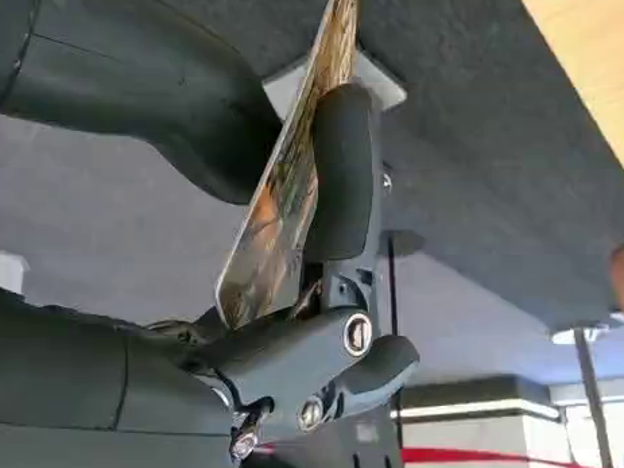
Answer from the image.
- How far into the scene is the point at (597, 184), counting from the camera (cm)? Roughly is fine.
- 210 centimetres
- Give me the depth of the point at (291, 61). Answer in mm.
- 1466 millimetres
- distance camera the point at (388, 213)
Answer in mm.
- 2303 millimetres
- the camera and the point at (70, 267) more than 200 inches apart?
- no
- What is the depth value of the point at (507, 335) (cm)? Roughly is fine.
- 411 centimetres
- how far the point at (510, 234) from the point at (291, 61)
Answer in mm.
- 1434 millimetres
